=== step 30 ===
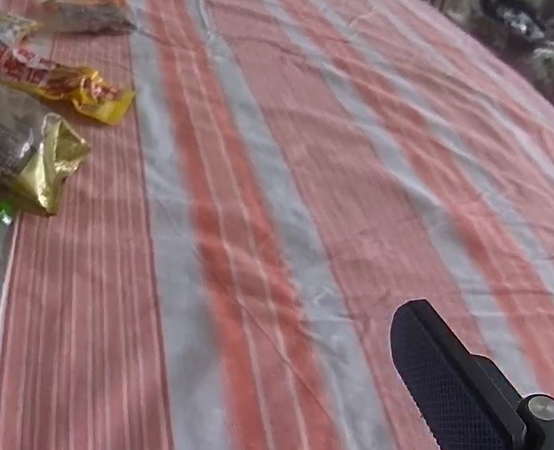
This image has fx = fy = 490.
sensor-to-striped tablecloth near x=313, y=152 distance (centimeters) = 39
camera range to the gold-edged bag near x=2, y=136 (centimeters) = 27
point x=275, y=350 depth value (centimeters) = 26
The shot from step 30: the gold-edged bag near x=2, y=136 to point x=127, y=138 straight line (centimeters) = 11
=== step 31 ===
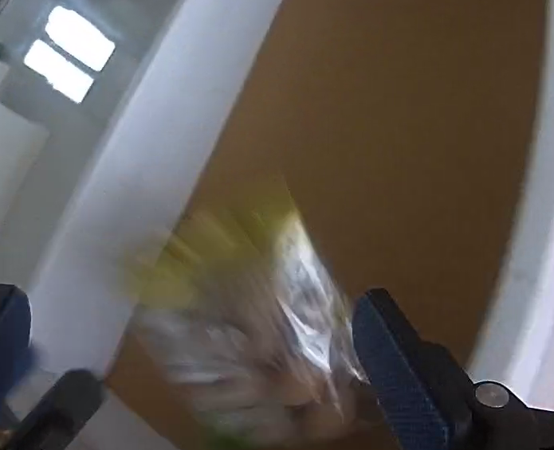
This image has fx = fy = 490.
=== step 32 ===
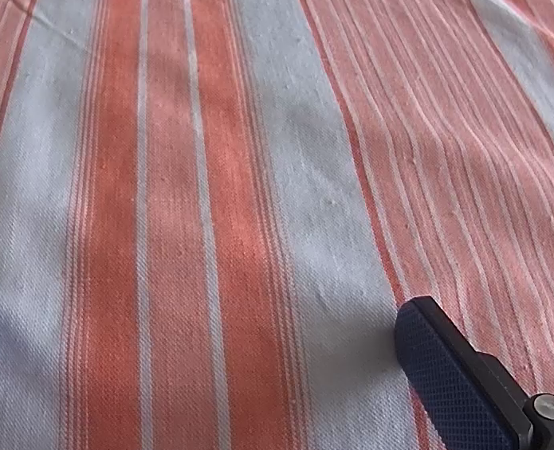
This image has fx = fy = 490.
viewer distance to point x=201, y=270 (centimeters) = 12
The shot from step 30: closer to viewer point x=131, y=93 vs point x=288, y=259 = point x=288, y=259
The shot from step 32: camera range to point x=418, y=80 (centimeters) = 17
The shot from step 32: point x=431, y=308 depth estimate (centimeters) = 11
